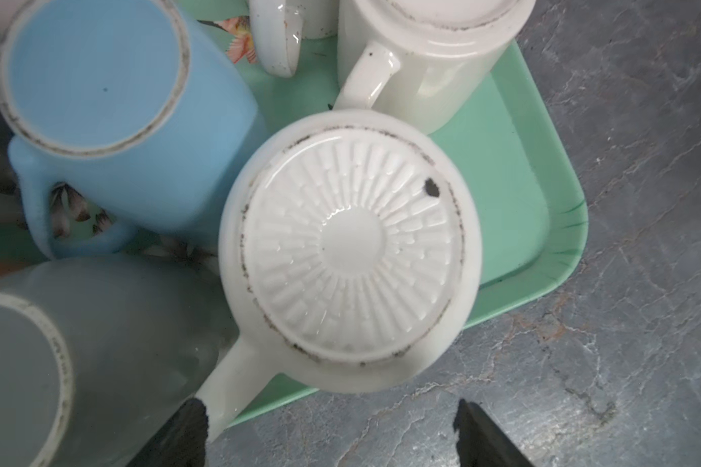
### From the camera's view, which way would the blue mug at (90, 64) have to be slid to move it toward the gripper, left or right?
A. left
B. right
B.

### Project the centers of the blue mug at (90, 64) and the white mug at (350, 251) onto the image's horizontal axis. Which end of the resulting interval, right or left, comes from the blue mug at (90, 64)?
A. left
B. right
A.

